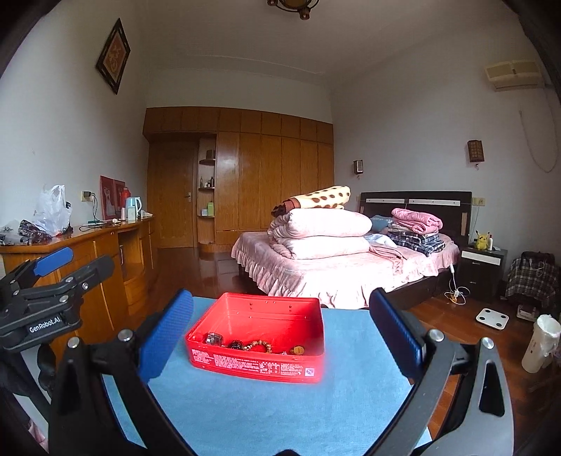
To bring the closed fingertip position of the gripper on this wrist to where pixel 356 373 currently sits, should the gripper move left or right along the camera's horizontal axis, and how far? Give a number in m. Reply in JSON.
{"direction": "right", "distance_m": 0.138}

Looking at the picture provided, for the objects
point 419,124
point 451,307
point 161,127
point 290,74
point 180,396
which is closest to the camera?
point 180,396

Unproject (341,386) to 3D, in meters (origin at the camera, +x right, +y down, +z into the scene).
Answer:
(0.103, 0.265, 0.286)

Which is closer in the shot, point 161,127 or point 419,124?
point 419,124

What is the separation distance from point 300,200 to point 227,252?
2.52 metres

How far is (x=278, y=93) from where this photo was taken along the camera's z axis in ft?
11.58

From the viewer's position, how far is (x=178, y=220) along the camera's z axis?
3.69m

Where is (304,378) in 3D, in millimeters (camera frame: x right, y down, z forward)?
(40, 250, 302)

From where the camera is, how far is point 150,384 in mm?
250

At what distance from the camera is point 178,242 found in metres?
3.72

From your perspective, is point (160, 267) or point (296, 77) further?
point (296, 77)

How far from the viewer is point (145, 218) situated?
6.552ft

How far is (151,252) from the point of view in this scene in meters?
2.16

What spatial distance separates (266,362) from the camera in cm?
30.5

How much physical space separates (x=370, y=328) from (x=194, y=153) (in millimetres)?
4005

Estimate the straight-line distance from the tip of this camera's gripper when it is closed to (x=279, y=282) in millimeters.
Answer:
1176

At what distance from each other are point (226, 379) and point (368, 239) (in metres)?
1.67

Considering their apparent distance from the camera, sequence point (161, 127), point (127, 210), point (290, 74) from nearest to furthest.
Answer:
point (127, 210), point (161, 127), point (290, 74)

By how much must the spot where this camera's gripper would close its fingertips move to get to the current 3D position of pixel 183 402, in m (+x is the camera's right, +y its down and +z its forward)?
(-0.155, 0.234, 0.102)

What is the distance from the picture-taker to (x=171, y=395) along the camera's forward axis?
241 mm

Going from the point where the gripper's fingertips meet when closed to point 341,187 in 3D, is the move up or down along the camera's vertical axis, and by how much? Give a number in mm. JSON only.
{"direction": "up", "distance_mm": 352}

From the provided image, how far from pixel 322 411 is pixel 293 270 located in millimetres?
942

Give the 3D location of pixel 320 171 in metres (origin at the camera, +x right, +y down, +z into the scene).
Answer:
(0.754, -1.130, 4.006)

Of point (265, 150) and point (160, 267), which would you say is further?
point (265, 150)

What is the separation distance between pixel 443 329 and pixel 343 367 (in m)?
1.35

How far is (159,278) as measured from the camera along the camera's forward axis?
218.1 cm

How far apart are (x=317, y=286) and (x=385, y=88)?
3292 mm
